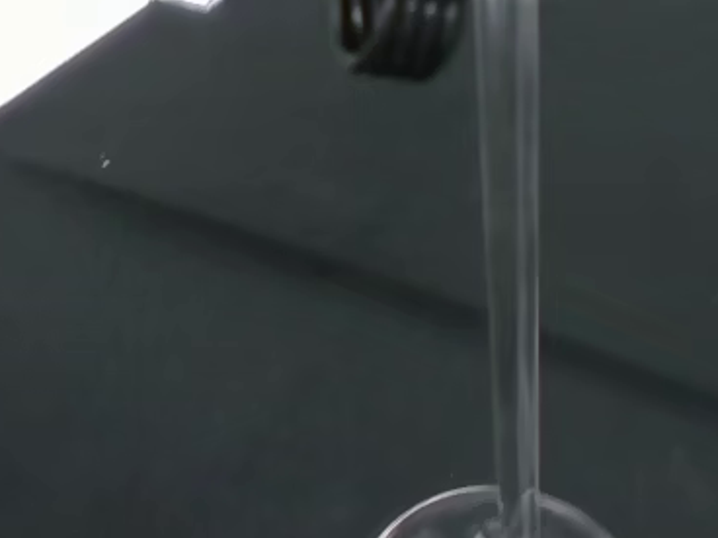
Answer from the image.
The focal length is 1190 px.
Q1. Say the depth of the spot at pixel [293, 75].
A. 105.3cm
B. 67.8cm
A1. B.

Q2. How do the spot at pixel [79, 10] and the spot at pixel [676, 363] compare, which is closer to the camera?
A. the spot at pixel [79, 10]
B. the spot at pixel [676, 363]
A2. B.

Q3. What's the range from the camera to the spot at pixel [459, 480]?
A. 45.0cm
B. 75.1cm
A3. A.

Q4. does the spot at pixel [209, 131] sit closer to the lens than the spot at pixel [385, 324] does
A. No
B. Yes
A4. A.

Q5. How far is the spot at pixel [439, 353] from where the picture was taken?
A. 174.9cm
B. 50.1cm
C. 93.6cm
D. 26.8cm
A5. B.

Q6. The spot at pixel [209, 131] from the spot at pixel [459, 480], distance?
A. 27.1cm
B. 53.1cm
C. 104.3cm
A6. A.

